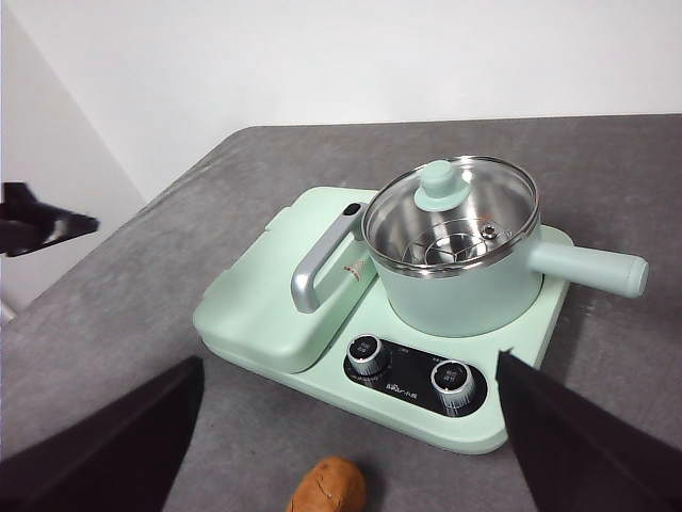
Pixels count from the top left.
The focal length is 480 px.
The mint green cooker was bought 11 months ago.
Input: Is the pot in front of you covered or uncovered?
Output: The pot is covered with a clear lid.
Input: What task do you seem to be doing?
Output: I seem to be reaching for the orange-brown object near my gripper to pick it up.
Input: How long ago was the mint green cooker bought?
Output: The mint green cooker was bought 11 months ago.
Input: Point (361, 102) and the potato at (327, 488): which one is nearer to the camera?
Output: the potato at (327, 488)
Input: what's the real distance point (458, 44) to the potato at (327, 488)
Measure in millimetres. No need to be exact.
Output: about 668 millimeters
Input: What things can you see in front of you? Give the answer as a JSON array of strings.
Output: ["grey table", "mint green cooker with two knobs", "mint green pot with a clear lid", "mint green griddle cover with a silver handle", "orange-brown potato-like object", "black object at the left edge", "white wall"]
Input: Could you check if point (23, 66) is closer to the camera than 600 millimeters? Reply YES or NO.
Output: NO
